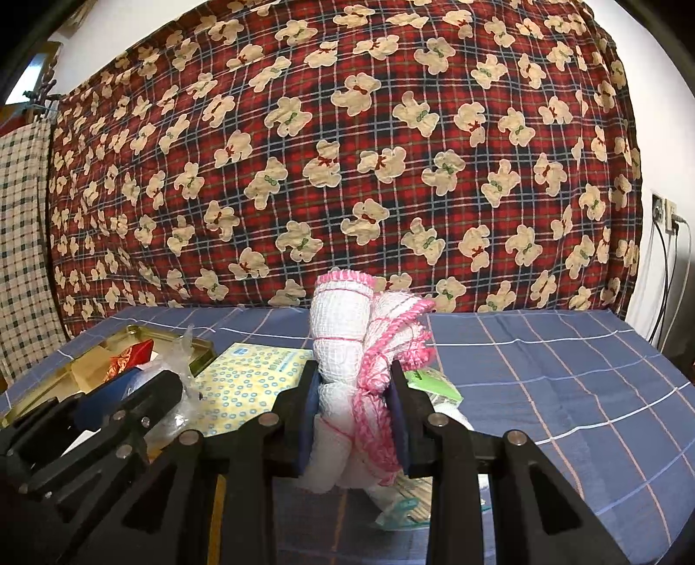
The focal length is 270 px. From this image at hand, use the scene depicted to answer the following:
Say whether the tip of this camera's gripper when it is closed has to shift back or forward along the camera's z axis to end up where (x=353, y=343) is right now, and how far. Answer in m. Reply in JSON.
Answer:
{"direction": "back", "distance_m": 0.022}

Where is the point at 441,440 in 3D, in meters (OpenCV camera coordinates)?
(0.026, 0.041, 0.066)

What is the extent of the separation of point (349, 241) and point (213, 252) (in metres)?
0.248

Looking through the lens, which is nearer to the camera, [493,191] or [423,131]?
[423,131]

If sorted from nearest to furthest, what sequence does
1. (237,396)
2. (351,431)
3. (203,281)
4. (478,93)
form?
(351,431)
(237,396)
(478,93)
(203,281)

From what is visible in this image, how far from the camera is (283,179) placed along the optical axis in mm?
377

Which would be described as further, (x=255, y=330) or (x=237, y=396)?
(x=255, y=330)

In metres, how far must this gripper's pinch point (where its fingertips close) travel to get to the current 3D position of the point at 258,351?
0.142

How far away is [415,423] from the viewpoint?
0.250 feet

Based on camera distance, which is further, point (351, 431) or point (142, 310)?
point (142, 310)

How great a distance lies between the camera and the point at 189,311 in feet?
1.563

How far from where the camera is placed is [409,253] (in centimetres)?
42.6

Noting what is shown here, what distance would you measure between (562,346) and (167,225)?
722 mm

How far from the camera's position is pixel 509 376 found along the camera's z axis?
0.263m

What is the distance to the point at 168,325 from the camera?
42.2 centimetres

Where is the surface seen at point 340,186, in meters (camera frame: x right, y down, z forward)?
(-0.016, -0.172, 0.380)

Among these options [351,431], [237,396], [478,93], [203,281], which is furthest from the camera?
[203,281]

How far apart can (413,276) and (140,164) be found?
59.9 centimetres

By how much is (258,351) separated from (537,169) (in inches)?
19.77

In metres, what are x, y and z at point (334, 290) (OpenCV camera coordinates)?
(-0.007, -0.004, 0.117)

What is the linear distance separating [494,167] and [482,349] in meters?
0.291

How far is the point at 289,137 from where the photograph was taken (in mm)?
349

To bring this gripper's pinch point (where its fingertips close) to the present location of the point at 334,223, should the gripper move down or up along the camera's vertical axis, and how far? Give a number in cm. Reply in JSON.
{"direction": "up", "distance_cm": 15.6}

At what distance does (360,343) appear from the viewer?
10.9 centimetres

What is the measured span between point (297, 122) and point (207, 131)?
167 millimetres

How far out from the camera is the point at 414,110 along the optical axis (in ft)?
1.076

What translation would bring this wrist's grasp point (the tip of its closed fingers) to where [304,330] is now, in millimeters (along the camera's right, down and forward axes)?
(-71, 11, 268)
